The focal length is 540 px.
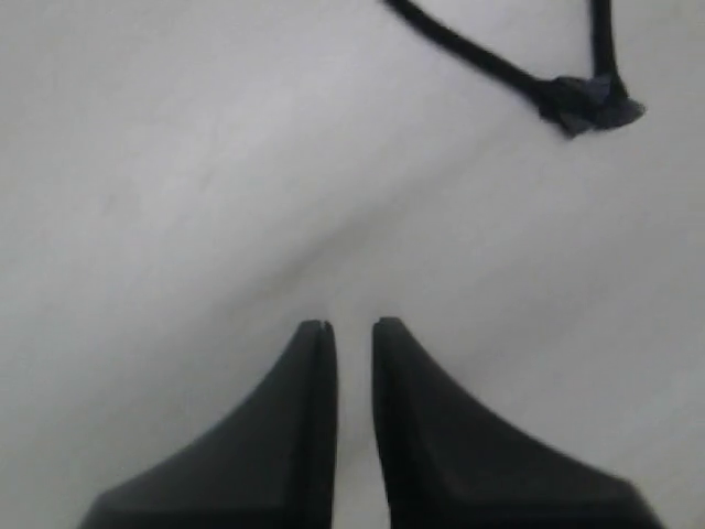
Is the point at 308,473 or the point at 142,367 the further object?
the point at 142,367

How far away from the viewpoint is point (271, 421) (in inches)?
2.98

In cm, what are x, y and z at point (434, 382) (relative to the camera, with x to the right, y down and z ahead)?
(1.4, 2.3, 8.8)

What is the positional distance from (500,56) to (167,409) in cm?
20.4

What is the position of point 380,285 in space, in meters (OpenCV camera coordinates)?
(0.013, 0.020, 0.233)

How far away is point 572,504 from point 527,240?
0.634 feet

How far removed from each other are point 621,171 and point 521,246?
0.053 m

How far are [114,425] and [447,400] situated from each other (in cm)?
19.8

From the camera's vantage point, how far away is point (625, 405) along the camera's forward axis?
0.814 ft

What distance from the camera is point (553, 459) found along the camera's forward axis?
64 mm

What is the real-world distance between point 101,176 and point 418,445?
0.634 feet

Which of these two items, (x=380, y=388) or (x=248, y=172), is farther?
(x=248, y=172)

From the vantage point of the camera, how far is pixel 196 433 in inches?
9.27

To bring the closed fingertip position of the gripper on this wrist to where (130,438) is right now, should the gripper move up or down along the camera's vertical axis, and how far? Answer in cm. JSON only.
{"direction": "down", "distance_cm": 5.3}

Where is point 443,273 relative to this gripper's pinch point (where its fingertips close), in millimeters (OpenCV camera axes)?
(39, -17, 115)

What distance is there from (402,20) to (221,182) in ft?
0.324

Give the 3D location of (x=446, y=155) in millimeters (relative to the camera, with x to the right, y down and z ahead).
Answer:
(41, -35, 229)

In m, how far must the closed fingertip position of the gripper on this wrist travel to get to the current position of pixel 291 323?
0.116

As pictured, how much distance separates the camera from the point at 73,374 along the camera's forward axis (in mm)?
229

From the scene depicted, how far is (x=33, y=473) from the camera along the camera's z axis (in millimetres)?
233

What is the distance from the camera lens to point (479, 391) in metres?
0.242

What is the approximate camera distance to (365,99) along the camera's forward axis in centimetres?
22.4

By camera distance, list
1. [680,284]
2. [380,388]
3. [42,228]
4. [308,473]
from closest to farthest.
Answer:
1. [308,473]
2. [380,388]
3. [42,228]
4. [680,284]

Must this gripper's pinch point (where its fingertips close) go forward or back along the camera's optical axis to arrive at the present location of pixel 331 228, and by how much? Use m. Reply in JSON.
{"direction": "forward", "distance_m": 0.109}

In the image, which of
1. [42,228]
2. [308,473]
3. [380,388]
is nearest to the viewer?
[308,473]

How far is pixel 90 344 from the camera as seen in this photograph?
0.228 meters

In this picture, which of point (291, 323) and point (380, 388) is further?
point (291, 323)
